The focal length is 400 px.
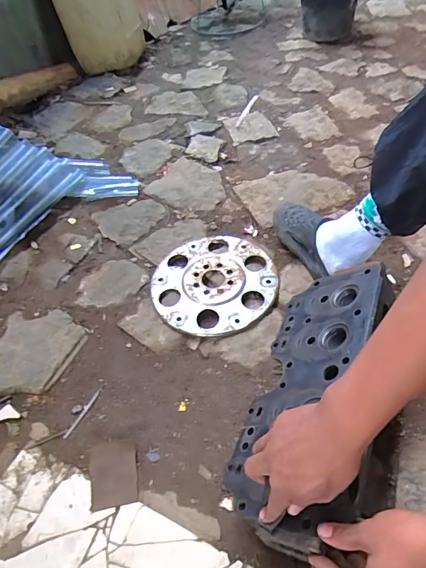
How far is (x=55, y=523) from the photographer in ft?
1.979

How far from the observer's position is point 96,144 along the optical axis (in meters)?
1.212

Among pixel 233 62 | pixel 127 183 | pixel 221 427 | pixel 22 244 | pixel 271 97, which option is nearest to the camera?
pixel 221 427

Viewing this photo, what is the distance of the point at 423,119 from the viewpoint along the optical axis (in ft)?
1.907

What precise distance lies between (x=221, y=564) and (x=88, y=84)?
1.490 metres

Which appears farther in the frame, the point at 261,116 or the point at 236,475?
the point at 261,116

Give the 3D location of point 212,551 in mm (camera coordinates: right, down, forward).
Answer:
(-1, 378, 566)

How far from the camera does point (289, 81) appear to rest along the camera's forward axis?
4.756 feet

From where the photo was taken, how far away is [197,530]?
1.914 ft

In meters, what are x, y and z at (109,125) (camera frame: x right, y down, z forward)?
(-0.332, -0.510, 1.287)

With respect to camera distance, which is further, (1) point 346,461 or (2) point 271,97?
(2) point 271,97

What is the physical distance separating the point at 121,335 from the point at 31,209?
0.428 m

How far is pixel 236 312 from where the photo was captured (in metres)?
0.792

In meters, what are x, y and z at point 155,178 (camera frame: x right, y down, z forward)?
(-0.161, -0.294, 1.117)

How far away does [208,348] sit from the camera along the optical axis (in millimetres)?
771

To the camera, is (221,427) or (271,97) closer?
(221,427)

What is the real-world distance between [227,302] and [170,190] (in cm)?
39.2

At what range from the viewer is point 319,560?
1.338ft

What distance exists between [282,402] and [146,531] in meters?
0.277

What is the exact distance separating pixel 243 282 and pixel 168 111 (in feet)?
2.469

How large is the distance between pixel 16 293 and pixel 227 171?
0.634 metres

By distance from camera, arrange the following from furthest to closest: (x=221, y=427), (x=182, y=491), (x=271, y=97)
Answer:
(x=271, y=97)
(x=221, y=427)
(x=182, y=491)

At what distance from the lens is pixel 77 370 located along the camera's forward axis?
76.4 cm
